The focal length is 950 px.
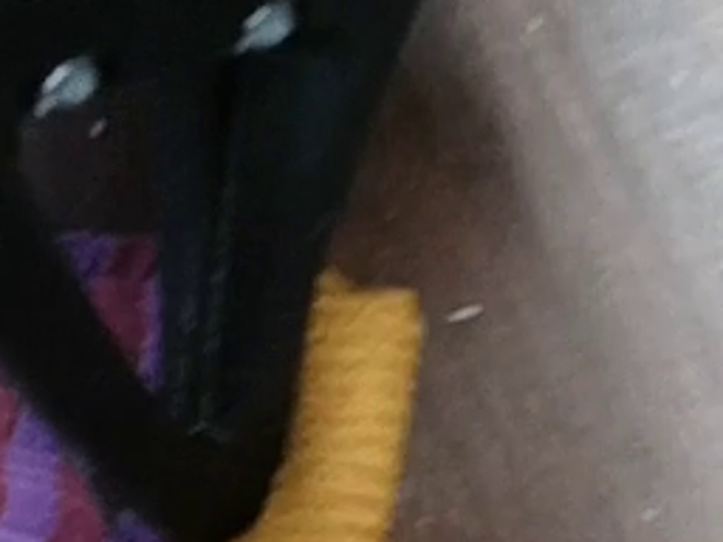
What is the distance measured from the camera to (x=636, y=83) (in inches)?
4.91

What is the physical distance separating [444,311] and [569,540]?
0.03m

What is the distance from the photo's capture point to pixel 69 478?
0.417ft

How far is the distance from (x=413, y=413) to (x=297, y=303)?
26 mm

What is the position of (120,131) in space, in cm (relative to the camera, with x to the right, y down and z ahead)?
(-3.7, -2.1, 14.1)

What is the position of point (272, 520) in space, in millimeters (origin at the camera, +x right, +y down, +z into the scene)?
(-11, 30, 114)

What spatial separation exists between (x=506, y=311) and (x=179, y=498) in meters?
0.05

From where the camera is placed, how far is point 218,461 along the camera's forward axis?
0.11 m

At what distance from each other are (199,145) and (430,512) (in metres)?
0.06

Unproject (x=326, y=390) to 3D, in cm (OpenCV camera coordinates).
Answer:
(-0.4, 1.5, 11.8)

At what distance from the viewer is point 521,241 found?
4.90 inches

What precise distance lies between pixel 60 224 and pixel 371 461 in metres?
0.06

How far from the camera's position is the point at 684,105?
123mm

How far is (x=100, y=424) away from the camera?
3.63 inches

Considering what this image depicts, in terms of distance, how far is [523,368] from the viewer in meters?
0.12

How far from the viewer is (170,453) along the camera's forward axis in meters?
0.10

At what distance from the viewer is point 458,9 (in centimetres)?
13.3
